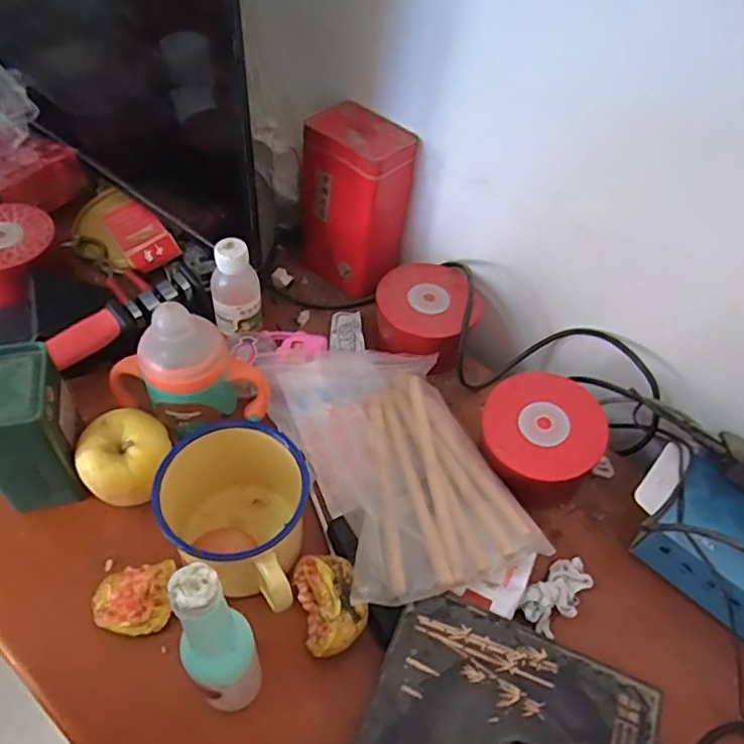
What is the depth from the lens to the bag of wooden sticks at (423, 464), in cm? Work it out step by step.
Edge pixels: (350, 352), (457, 589)
True span parallel to the image plane: about 22.7 cm
Span in pixels = sqrt((457 - 350)^2 + (589 - 352)^2) = 260 px
Focal length: about 610 px
Distance from the camera = focal length * true span / span in pixels = 610 * 22.7 / 260 = 53.3 cm
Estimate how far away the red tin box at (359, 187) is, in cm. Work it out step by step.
Edge pixels: (369, 109), (341, 291)
True span parallel to the image plane: about 19.8 cm
Span in pixels = sqrt((369 - 341)^2 + (291 - 109)^2) = 184 px
Distance from the camera = focal length * true span / span in pixels = 610 * 19.8 / 184 = 65.6 cm
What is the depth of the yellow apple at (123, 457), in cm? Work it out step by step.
Edge pixels: (123, 407), (123, 507)
True span parallel to the image plane: about 8.3 cm
Span in pixels = 507 - 407 = 100 px
Distance from the camera = focal length * true span / span in pixels = 610 * 8.3 / 100 = 50.6 cm
